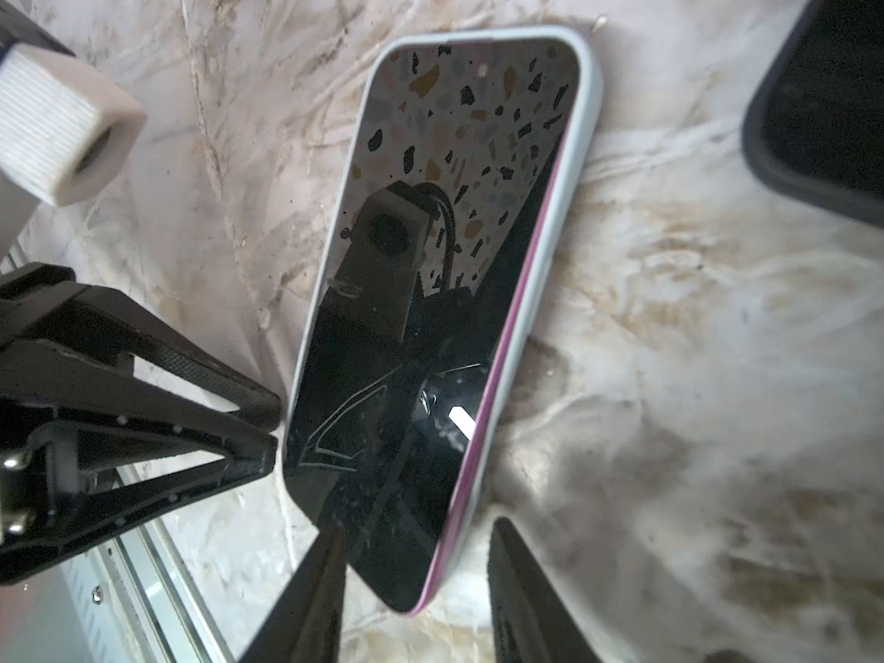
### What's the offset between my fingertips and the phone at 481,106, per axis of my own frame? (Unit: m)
Right: 0.018 metres, then up: 0.083 metres, then forward: 0.058 metres

